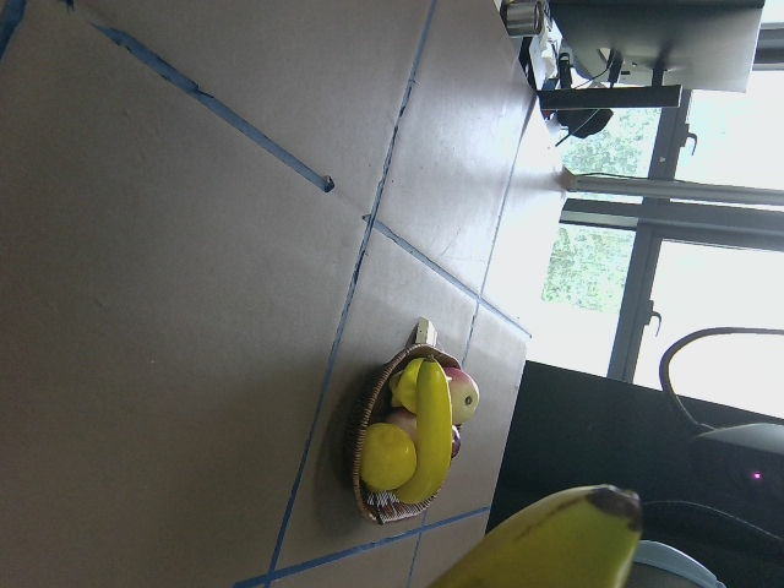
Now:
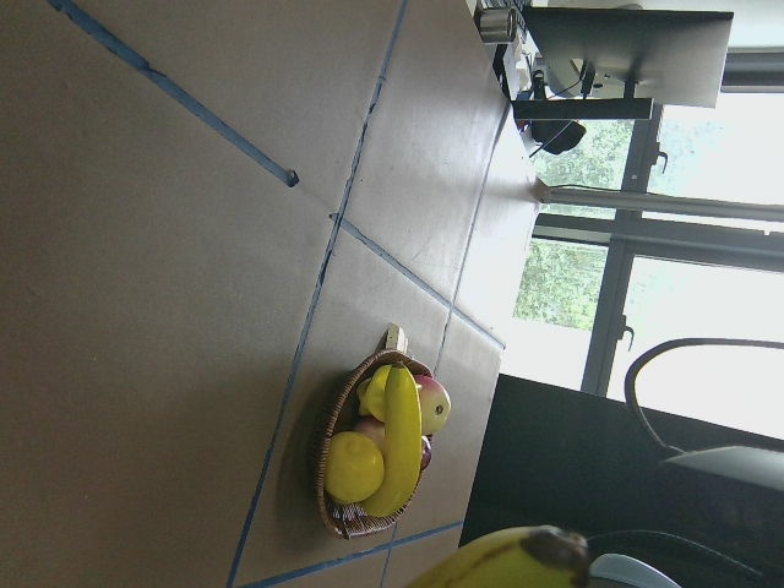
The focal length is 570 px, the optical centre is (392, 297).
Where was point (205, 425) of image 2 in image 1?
[250, 419]
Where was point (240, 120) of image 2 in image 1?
[280, 132]
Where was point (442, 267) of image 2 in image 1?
[470, 261]
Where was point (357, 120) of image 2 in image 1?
[388, 124]
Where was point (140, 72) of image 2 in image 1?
[190, 95]
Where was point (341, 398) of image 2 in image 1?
[375, 392]
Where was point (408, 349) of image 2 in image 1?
[437, 342]
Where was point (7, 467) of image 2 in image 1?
[80, 462]
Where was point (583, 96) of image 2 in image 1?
[610, 83]
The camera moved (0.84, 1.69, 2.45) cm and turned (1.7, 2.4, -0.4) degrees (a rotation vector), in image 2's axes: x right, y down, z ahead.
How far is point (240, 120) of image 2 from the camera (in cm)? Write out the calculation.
In image 1: (280, 132)
Lens distortion: small
Corrected for the turn = (280, 132) rotated by (-1.7, -2.4, 0.4) degrees = (257, 148)
Shift in y = 148 - 120 = 28 px
Pixels from centre = 148 - 297 = -149 px
Depth = (focal length * move down - pixels from centre * move ahead) / shift = (570 * 1.69 - (-149) * 2.45) / 28 = (963.3 - (-365.05)) / 28 = 1328.35 / 28 = 47.4 cm
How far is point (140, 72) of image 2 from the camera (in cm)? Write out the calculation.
In image 1: (190, 95)
Lens distortion: small
Corrected for the turn = (190, 95) rotated by (-1.7, -2.4, 0.4) degrees = (166, 109)
Shift in y = 109 - 72 = 37 px
Pixels from centre = 109 - 297 = -188 px
Depth = (focal length * move down - pixels from centre * move ahead) / shift = (570 * 1.69 - (-188) * 2.45) / 37 = (963.3 - (-460.6)) / 37 = 1423.9 / 37 = 38.5 cm
